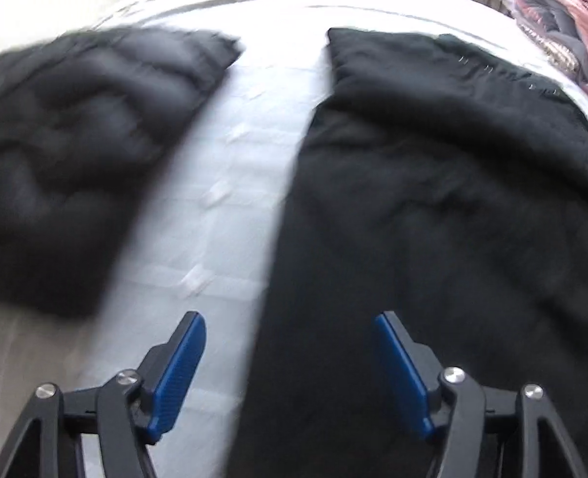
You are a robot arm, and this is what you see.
lens-to-surface at [346, 446] distance:
10.5 cm
large black garment position in the image:
[471, 226]
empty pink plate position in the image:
Not in frame
pixel of the white quilted bed:
[222, 168]
